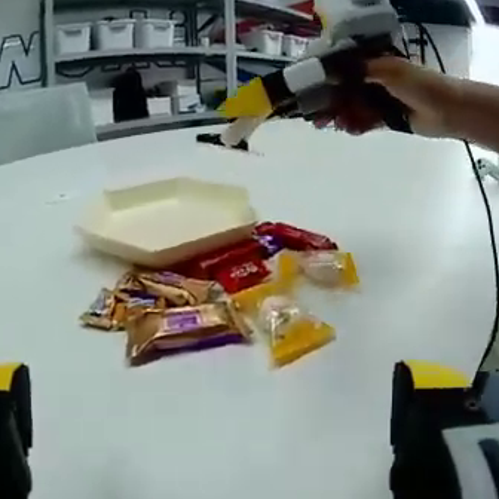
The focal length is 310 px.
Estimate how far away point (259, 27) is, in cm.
277.0
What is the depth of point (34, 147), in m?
1.00
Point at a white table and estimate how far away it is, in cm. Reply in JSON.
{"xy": [24, 303], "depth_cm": 25.5}
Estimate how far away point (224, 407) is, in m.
0.17
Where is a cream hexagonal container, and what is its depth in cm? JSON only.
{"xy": [165, 217], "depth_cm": 41.2}
